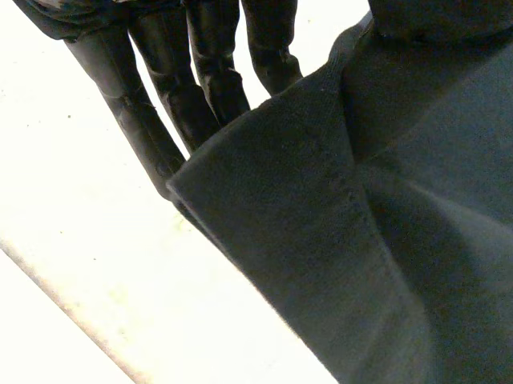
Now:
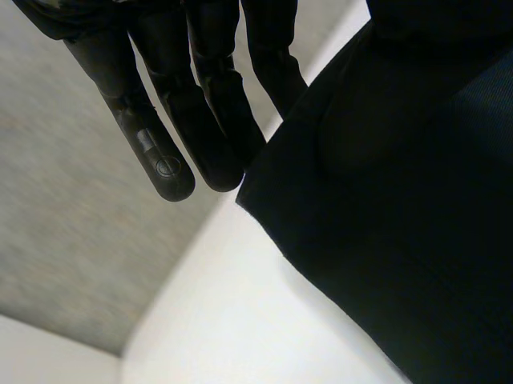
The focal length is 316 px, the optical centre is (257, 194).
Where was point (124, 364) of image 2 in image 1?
out of view
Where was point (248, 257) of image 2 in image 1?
out of view
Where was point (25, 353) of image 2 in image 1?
out of view
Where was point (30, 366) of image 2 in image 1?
out of view
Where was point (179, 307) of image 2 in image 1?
out of view
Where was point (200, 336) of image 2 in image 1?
out of view
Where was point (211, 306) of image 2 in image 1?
out of view
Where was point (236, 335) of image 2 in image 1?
out of view
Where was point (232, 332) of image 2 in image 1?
out of view
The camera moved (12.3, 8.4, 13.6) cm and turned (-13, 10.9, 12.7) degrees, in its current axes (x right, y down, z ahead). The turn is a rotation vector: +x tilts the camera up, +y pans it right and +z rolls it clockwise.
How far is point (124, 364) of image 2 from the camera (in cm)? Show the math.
Match in image 1: out of view, so can't triangulate
Depth by eye ≈ 62.2 cm
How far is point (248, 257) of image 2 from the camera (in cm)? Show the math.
Match in image 1: out of view, so can't triangulate
Depth by eye ≈ 52.2 cm
